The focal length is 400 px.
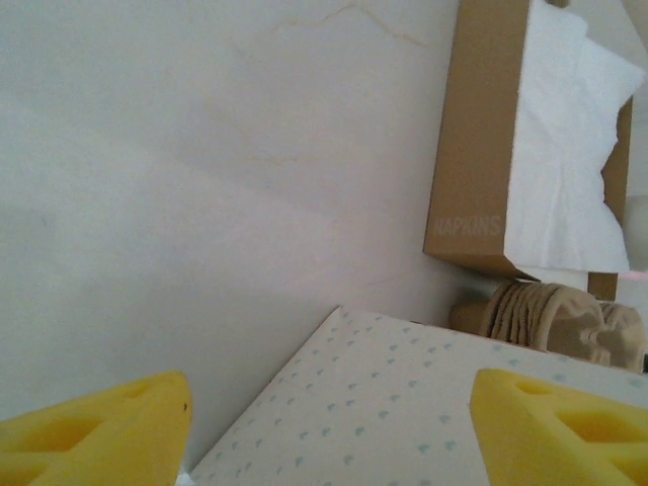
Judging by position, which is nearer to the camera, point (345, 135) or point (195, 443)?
point (195, 443)

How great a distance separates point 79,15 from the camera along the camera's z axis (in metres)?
0.149

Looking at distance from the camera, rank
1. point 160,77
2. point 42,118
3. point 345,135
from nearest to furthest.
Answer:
point 42,118, point 160,77, point 345,135

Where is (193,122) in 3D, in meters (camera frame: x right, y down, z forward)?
(-0.058, -0.054, 0.176)

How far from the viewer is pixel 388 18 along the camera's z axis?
0.824 ft

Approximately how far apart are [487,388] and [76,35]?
18.0 cm

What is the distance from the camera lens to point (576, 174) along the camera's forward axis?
334 millimetres

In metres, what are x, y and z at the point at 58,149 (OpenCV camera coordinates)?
(-0.098, -0.034, 0.146)

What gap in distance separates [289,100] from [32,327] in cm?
15.0

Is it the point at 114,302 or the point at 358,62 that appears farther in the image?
the point at 358,62

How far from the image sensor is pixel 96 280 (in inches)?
6.06

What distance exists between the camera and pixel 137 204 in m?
0.162

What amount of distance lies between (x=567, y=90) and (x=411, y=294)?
209 millimetres

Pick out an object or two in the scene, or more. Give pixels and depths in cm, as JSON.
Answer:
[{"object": "napkin box", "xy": [476, 133], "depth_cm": 26.0}]

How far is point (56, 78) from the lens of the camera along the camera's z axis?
0.145 meters

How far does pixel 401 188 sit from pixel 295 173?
8.3 cm

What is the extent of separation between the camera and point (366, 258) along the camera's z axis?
0.793ft

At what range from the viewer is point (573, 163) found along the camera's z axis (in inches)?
12.91
